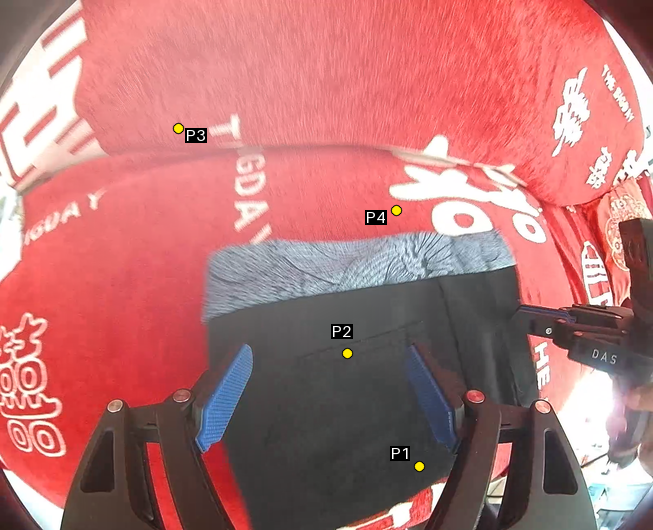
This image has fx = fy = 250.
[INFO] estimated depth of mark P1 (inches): 5
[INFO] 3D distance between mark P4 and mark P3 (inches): 10
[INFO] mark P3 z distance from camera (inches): 8
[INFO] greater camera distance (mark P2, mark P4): mark P4
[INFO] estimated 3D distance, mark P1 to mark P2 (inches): 4
